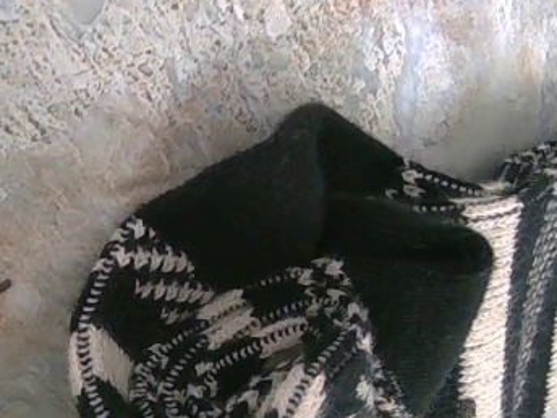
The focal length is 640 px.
Question: So how far away from us is the spot at (420,379) in this picture? Use a full sentence.
Answer: From the viewpoint of this photo, the spot at (420,379) is 0.104 metres away.

Question: Report the depth value at the spot at (212,260). Use a full sentence.
Answer: As far as I can tell, the spot at (212,260) is 0.094 metres from the camera.

Question: From where this photo was taken, how far away is the spot at (378,253)? Use a full sentence.
Answer: Measured from the camera, the spot at (378,253) is 0.097 metres away.

Question: Taking 0.042 metres as the threshold, is the spot at (305,23) beyond it from the camera? (Y/N)
Answer: Y

Question: Is the spot at (49,141) at less than 0.04 metres from the camera? (Y/N)
Answer: N

